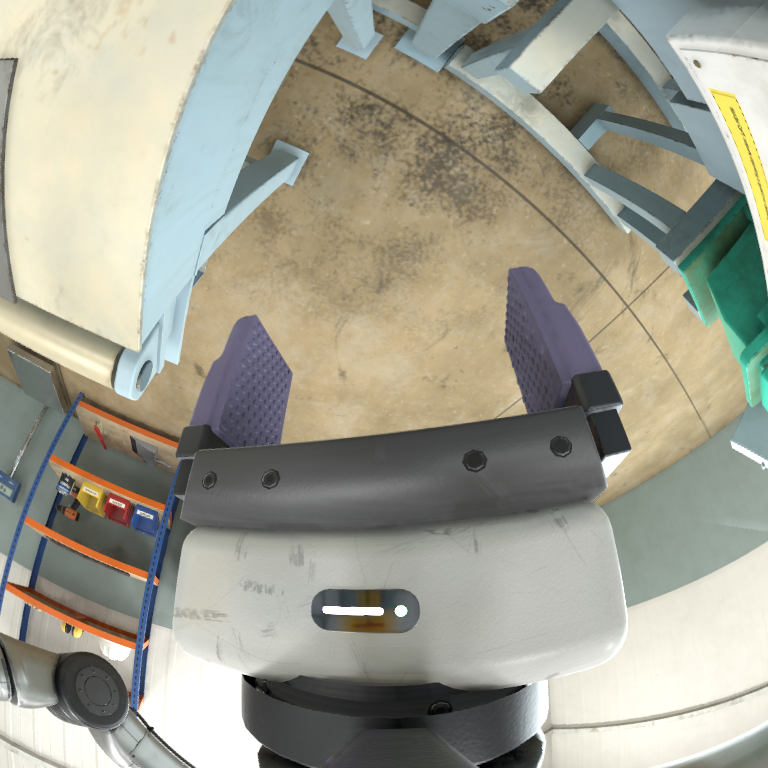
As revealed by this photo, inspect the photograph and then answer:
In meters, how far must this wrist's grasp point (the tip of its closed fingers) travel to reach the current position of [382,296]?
1.11

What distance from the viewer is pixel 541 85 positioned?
0.946 feet

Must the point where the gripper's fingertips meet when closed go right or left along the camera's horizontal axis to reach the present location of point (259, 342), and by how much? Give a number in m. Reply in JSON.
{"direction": "left", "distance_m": 0.049}

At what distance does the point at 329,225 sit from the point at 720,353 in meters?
2.36

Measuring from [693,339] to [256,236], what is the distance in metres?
2.19

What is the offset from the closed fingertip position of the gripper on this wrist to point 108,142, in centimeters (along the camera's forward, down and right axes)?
(1.8, -16.5, -21.5)

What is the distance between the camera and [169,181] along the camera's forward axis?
20.2cm

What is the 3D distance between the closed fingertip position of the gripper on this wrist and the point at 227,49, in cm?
25.4

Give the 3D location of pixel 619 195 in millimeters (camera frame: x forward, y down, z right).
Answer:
(617, -485, 606)

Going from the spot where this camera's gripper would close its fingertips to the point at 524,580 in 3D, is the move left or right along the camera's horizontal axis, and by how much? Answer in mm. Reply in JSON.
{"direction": "right", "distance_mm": 22}

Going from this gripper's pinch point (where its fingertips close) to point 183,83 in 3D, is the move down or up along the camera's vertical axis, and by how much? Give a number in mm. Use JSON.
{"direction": "up", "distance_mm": 180}

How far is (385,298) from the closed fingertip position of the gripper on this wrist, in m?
1.11

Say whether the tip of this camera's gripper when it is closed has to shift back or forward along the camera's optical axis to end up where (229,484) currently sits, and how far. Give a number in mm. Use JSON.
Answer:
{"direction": "back", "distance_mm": 60}

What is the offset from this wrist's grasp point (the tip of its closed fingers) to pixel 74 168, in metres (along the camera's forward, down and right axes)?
(0.024, -0.160, -0.263)

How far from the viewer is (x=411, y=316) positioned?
1.27 metres

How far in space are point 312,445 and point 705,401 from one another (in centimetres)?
295.4

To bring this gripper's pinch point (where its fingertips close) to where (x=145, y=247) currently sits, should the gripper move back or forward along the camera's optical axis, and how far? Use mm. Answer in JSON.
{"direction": "forward", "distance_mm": 93}

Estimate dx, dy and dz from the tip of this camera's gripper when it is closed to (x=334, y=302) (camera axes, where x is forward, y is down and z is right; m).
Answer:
(1.085, -0.280, -0.185)

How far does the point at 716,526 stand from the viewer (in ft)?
5.84

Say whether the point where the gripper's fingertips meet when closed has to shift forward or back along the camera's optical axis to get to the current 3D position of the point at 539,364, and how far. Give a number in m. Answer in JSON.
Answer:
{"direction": "back", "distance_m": 0.037}
